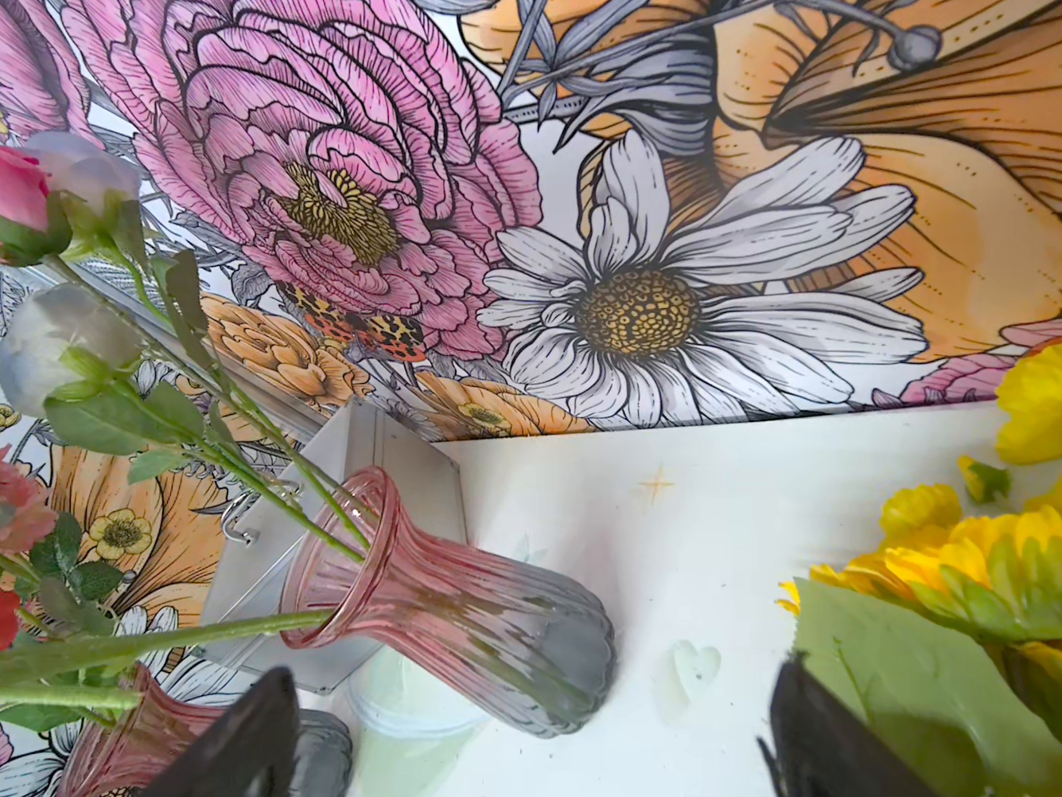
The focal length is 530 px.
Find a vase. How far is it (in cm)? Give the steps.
Position in the image: (500, 627)
Edge pixels: (300, 545), (615, 657)
Apparent size = sqrt((615 - 300)**2 + (657 - 545)**2) = 334 px
Physical size ~ 22.5 cm
Distance from the camera = focal length * physical size / apparent size = 530 * 22.5 / 334 = 35.7 cm
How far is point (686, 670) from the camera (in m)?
0.353
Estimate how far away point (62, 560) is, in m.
0.393
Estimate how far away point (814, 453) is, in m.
0.369
